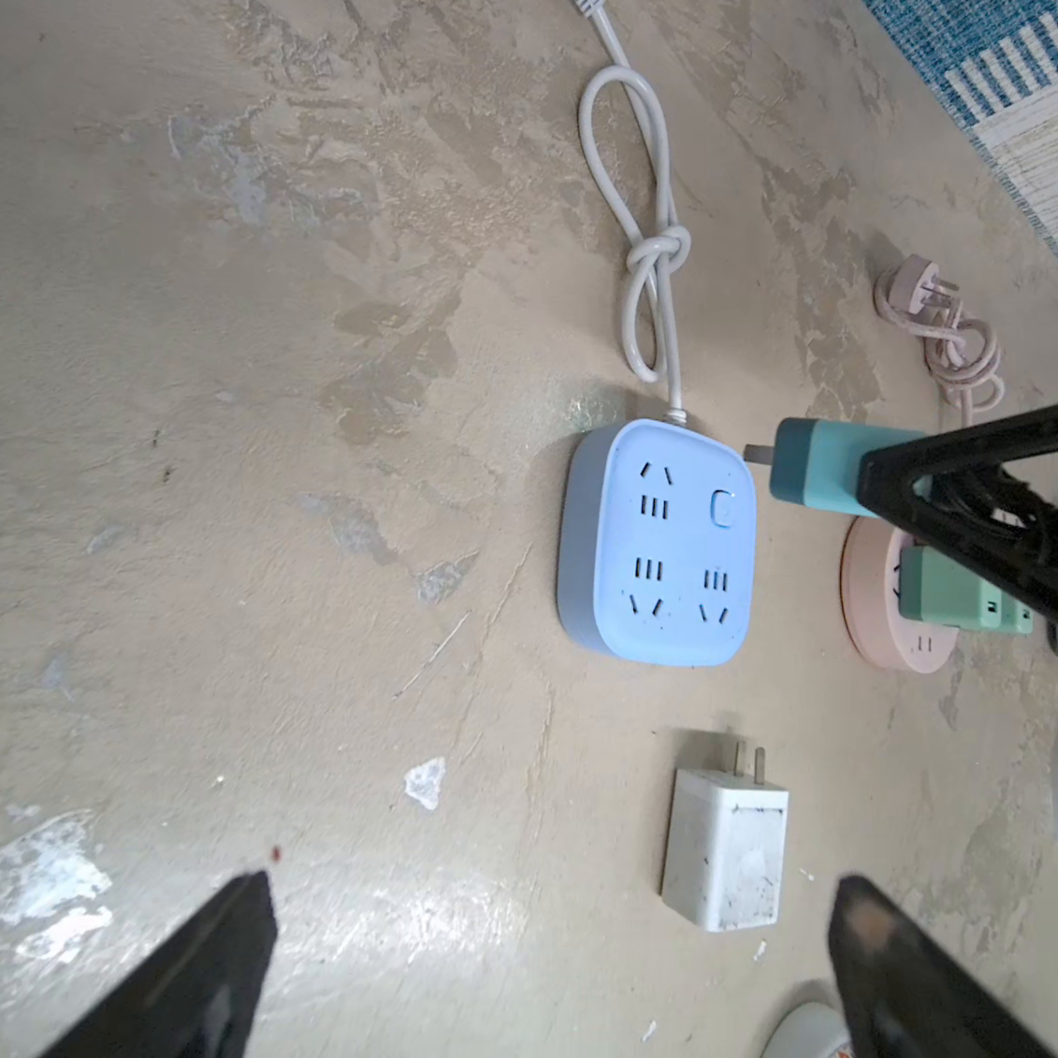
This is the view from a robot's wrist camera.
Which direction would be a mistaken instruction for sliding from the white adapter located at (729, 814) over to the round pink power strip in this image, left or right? left
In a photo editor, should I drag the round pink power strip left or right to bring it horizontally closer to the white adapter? left
